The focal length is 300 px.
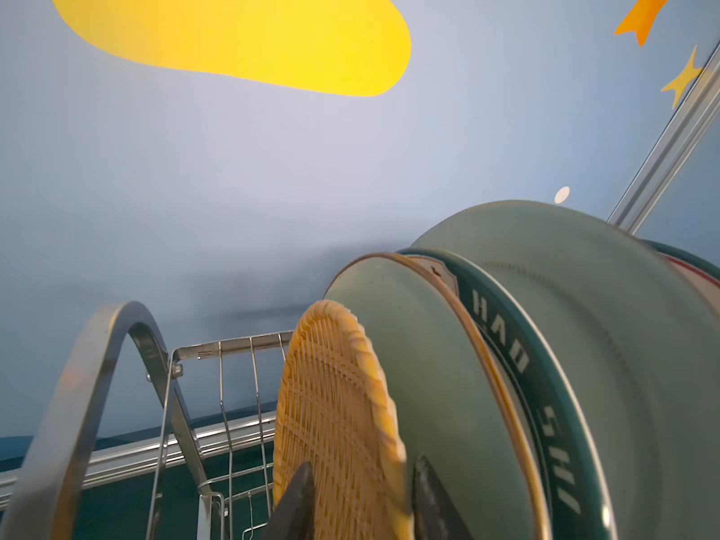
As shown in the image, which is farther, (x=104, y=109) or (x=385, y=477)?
(x=104, y=109)

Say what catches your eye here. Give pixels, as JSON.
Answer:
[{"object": "endmost orange woven-look plate", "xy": [336, 421]}]

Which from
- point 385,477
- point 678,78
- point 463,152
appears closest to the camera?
point 385,477

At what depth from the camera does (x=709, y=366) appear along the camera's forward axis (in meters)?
0.09

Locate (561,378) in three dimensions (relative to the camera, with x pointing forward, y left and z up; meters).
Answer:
(0.086, -0.059, -0.030)

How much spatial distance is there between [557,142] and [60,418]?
0.50 meters

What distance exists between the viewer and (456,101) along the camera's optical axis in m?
0.31

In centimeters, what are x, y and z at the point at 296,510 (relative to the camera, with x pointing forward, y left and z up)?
(6.7, 1.5, -5.3)

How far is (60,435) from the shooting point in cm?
9.6

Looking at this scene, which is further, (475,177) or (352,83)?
(475,177)

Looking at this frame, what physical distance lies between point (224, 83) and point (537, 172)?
376mm

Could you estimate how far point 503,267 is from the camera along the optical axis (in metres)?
0.15

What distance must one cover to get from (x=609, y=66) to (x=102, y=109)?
1.612ft

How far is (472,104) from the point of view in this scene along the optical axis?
0.32 metres

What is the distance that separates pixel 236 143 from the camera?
10.45 inches

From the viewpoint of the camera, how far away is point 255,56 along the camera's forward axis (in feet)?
0.79

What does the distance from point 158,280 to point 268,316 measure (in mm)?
123

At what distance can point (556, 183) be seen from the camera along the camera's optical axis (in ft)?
1.42
